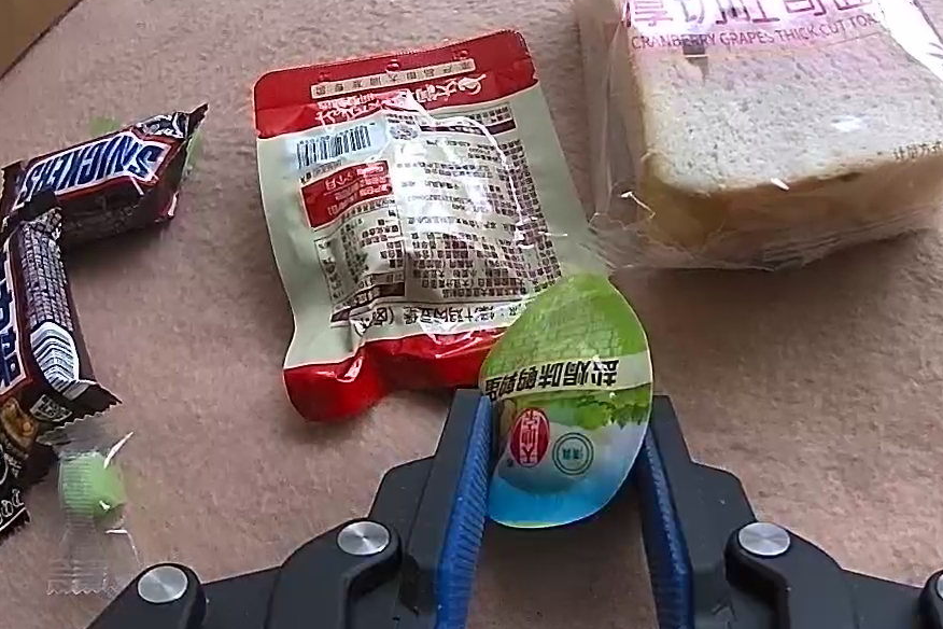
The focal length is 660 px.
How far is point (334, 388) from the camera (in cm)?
12.8
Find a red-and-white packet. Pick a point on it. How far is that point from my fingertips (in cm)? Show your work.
Where the fingertips would meet: at (559, 426), depth ≈ 12.9 cm
Red-and-white packet: at (422, 211), depth ≈ 14.7 cm
Ahead = object depth − fingertip depth = 14.7 − 12.9 = 1.8 cm
Right of the fingertips ≈ -3.1 cm
Down from the fingertips ≈ -4.4 cm
Total distance = √(ahead² + right² + down²) = √(1.8² + (-3.1)² + (-4.4)²) = 5.7 cm
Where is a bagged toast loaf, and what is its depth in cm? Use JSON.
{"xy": [766, 82], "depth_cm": 13.6}
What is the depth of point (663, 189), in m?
0.128
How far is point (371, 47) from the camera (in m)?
0.202
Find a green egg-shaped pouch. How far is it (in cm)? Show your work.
Pixel: (567, 394)
Edge pixels: (493, 403), (651, 395)
Apparent span = √((651 − 493)² + (403 − 395)²) = 158 px
Actual span ≈ 2.8 cm
Depth = focal length × actual span / apparent span = 660 × 2.8 / 158 = 11.7 cm
